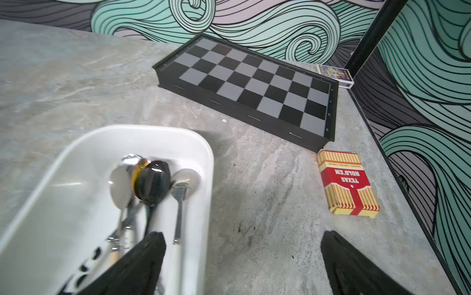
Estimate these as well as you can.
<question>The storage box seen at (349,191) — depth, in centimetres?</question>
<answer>~24.8 cm.</answer>
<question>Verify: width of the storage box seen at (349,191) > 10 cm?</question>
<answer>No.</answer>
